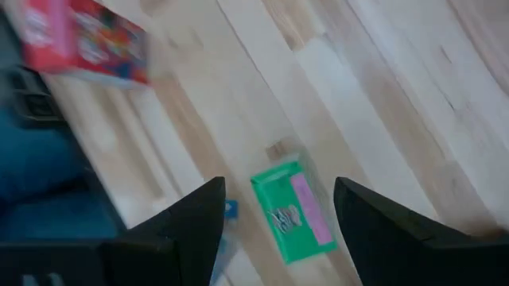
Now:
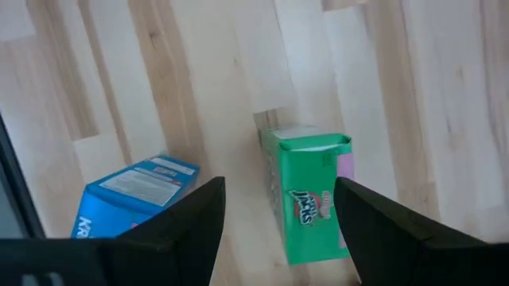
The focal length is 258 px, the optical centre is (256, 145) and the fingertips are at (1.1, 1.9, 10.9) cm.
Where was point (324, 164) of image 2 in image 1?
[281, 186]
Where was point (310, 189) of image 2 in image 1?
[280, 205]
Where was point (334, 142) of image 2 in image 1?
[286, 168]
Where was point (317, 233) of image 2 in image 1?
[297, 237]
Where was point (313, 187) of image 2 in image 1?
[282, 204]
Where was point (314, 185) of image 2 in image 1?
[282, 202]
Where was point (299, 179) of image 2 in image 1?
[273, 200]
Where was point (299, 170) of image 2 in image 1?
[270, 194]
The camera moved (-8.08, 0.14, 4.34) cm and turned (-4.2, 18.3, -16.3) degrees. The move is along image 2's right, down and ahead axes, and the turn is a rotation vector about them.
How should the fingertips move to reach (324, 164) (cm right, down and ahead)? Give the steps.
In image 1: (281, 186)
Lens distortion: small
With the camera's turn undone = (281, 186) rotated by (4.2, -18.3, 16.3) degrees = (189, 161)
Shift in x = 189 − 324 = -135 px
Pixels from centre = 189 − 256 = -67 px
Depth = (focal length × move right − pixels from centre × move ahead) ÷ shift = (258 × (-8.08) − (-67) × 4.34) ÷ (-135) = (-2084.64 − (-290.78)) ÷ (-135) = -1793.86 ÷ (-135) = 13.3 cm
Right of the camera = (x − centre x) × depth ÷ focal length = (324 − 256) × 13.3 ÷ 258 = 3.5 cm
Down from the camera = (y − centre y) × depth ÷ focal length = (164 − 145) × 13.3 ÷ 258 = 1.0 cm
From the fingertips = (right, down, depth) − fingertips = (3.5, 1.0, 13.3) − (1.1, 1.9, 10.9) = (2.4, -0.9, 2.4) cm
Is that point where the fingertips would close? no
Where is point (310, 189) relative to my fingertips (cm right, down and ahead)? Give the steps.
In image 1: (280, 205)
Lens distortion: small
With the camera's turn undone = (280, 205) rotated by (4.2, -18.3, 16.3) degrees = (182, 180)
Shift in x = 182 − 310 = -128 px
Pixels from centre = 182 − 256 = -74 px
Depth = (focal length × move right − pixels from centre × move ahead) ÷ shift = (258 × (-8.08) − (-74) × 4.34) ÷ (-128) = (-2084.64 − (-321.16)) ÷ (-128) = -1763.48 ÷ (-128) = 13.8 cm
Right of the camera = (x − centre x) × depth ÷ focal length = (310 − 256) × 13.8 ÷ 258 = 2.9 cm
Down from the camera = (y − centre y) × depth ÷ focal length = (189 − 145) × 13.8 ÷ 258 = 2.4 cm
From the fingertips = (right, down, depth) − fingertips = (2.9, 2.4, 13.8) − (1.1, 1.9, 10.9) = (1.8, 0.5, 2.9) cm
Is that point where the fingertips would close? no
